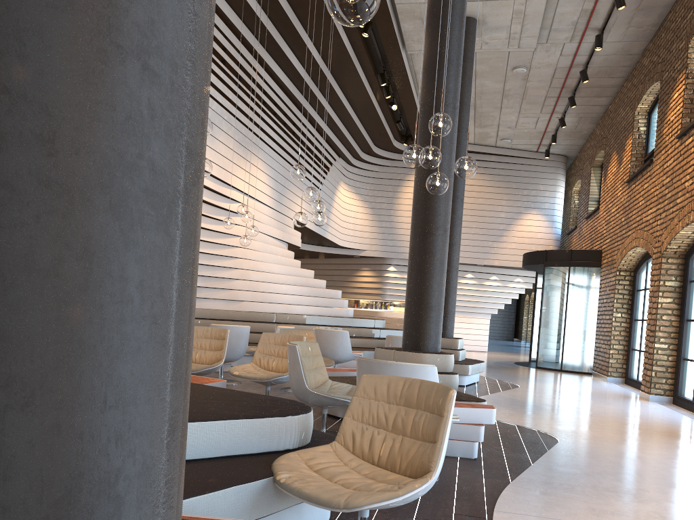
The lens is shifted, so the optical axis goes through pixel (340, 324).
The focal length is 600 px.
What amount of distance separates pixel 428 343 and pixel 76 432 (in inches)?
208

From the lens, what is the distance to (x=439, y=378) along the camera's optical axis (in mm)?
5443

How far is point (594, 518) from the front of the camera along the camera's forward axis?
328cm

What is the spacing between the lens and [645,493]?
12.7ft

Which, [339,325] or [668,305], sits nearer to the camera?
[668,305]

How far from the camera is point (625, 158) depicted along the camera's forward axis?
11.7 metres

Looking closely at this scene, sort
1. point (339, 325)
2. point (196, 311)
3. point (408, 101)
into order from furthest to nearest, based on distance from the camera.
point (408, 101) → point (339, 325) → point (196, 311)

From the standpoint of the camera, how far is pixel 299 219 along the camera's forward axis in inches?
255

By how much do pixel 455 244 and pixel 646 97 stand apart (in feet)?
15.2

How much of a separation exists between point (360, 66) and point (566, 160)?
887cm

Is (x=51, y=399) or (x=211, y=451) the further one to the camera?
(x=211, y=451)

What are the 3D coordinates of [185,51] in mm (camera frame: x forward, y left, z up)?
(528, 137, 242)

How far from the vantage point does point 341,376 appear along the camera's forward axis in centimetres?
624

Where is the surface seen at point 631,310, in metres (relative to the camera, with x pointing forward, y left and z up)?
(11.64, -5.67, 0.28)

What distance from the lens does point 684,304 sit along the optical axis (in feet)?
28.8

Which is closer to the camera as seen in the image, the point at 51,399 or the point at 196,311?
the point at 51,399

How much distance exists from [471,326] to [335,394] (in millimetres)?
15598

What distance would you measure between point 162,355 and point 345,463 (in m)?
2.21

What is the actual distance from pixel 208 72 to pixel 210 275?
943 cm

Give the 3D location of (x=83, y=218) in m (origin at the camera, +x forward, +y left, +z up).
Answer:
(0.45, 0.19, 0.08)

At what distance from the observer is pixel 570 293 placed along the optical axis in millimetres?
13457

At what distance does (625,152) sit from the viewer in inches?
463

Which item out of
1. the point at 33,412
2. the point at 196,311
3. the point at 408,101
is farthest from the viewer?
the point at 408,101
